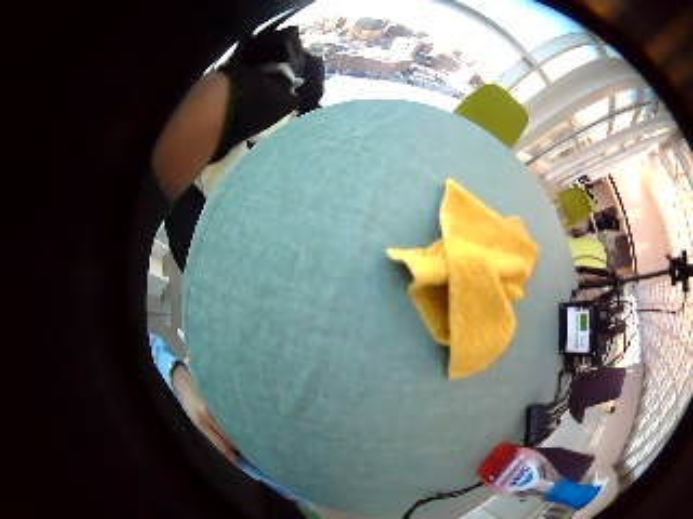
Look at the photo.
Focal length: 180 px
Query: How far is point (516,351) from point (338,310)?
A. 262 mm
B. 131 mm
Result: A
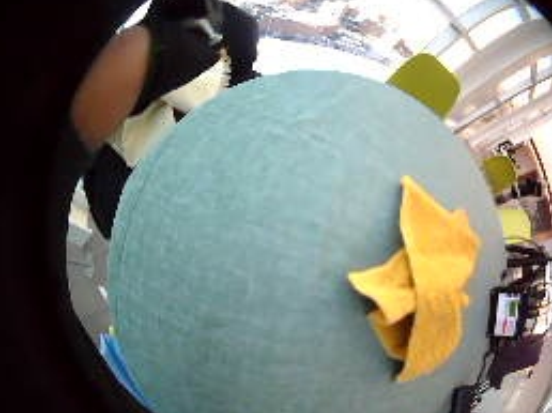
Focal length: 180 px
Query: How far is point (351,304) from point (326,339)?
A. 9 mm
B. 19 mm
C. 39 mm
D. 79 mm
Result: C
